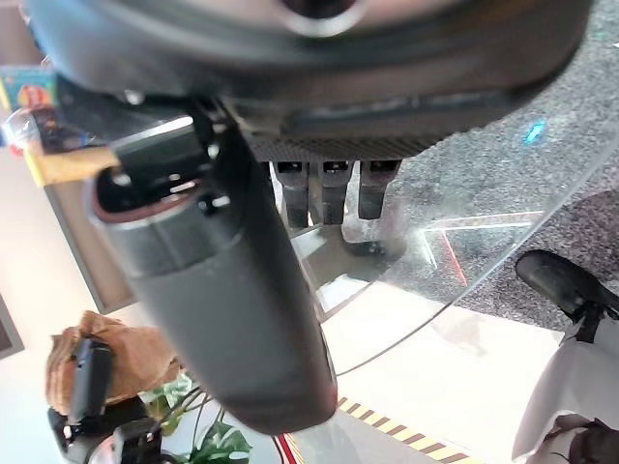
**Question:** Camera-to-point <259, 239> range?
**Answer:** ~2.7 inches

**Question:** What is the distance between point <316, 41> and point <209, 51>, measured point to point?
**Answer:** ~0.7 inches

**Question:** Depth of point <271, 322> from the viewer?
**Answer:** ~3.1 inches

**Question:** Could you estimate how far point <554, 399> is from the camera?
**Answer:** ~10.9 inches

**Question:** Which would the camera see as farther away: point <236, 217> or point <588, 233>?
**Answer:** point <588, 233>

